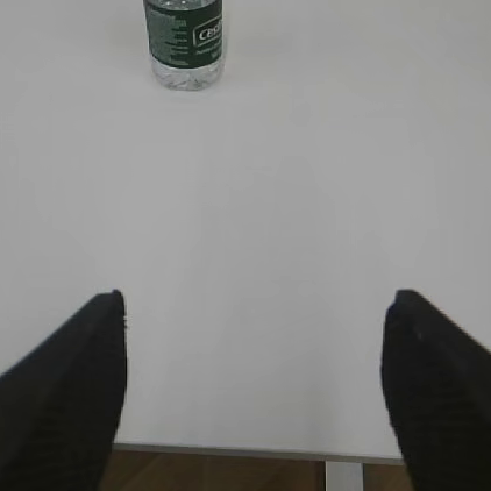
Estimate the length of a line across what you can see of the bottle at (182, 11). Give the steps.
Physical span ≈ 5.6 cm
Endpoints: (145, 12), (221, 10)
Apparent span = sqrt((221 - 145)^2 + (12 - 10)^2) = 76 px
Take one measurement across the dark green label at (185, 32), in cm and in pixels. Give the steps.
Physical span ≈ 5.6 cm
Endpoints: (148, 32), (221, 32)
Apparent span = 221 - 148 = 73 px
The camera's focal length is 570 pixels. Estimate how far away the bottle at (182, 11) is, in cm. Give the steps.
Distance = focal length * physical span / apparent span = 570 * 5.6 / 76 = 42.0 cm
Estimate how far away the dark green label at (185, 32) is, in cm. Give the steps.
Distance = focal length * physical span / apparent span = 570 * 5.6 / 73 = 43.7 cm
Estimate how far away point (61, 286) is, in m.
0.361
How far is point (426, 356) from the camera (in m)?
0.095
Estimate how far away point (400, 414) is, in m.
0.106
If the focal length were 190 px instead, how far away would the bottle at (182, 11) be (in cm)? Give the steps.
Distance = focal length * physical span / apparent span = 190 * 5.6 / 76 = 14.0 cm
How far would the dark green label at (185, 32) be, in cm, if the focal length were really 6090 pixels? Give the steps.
Distance = focal length * physical span / apparent span = 6090 * 5.6 / 73 = 467.2 cm
